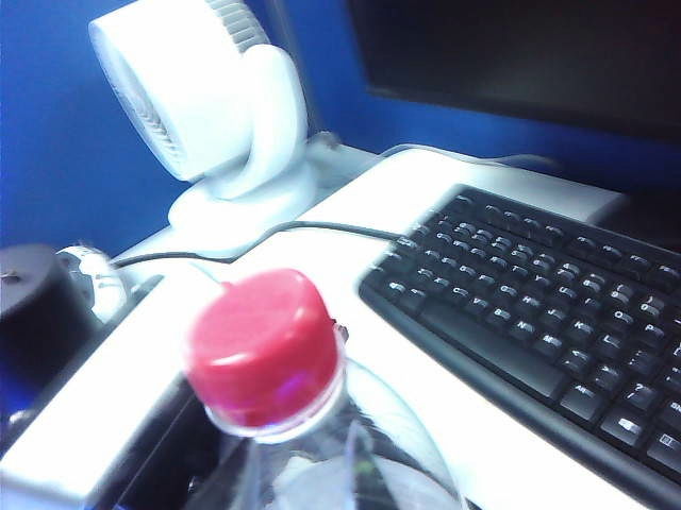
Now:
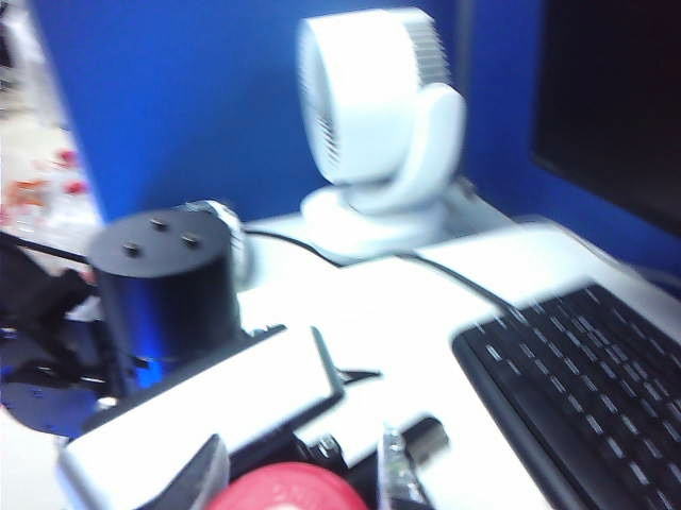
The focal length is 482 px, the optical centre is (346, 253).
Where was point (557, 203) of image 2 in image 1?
[412, 126]
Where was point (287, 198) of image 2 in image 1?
[154, 215]
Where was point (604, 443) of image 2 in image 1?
[515, 326]
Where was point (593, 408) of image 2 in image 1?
[496, 300]
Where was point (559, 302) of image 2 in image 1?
[440, 216]
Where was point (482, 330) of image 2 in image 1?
[381, 270]
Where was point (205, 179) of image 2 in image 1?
[54, 225]
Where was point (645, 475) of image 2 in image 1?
[558, 339]
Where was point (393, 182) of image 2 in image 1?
[251, 158]
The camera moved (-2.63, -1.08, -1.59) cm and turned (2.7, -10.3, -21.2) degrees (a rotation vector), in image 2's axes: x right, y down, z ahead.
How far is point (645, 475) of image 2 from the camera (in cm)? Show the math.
Match in image 1: (558, 339)
Lens distortion: small
Corrected for the turn = (558, 339) rotated by (-2.7, 10.3, 21.2) degrees = (616, 468)
Parallax in x = 616 - 645 = -29 px
Pixels from centre = 616 - 346 = 270 px
Depth = (focal length * move right - pixels from centre * move ahead) / parallax = (482 * (-2.63) - 270 * (-1.59)) / (-29) = (-1267.66 - (-429.3)) / (-29) = -838.36 / (-29) = 28.9 cm
